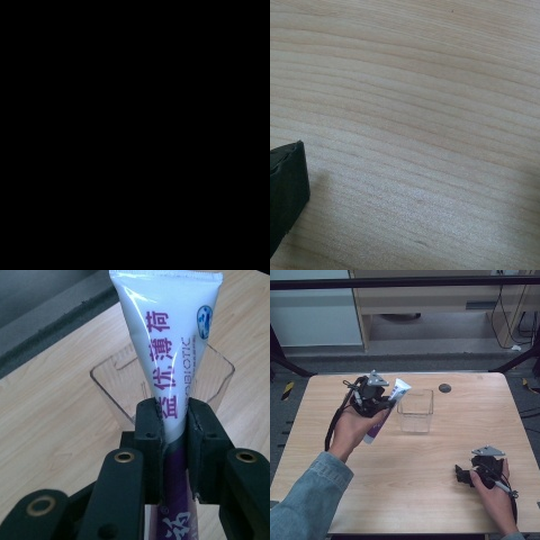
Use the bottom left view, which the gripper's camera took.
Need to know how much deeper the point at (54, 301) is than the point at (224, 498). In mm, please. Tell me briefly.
The point at (54, 301) sits 1429 millimeters further back.

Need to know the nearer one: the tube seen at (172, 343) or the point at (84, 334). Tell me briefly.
The closer one is the tube seen at (172, 343).

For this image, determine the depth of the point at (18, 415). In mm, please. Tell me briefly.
The point at (18, 415) sits about 356 millimeters away.

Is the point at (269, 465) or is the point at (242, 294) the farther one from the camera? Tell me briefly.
It's the point at (242, 294).

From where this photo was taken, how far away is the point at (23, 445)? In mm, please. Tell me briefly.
Close to 331 millimeters.

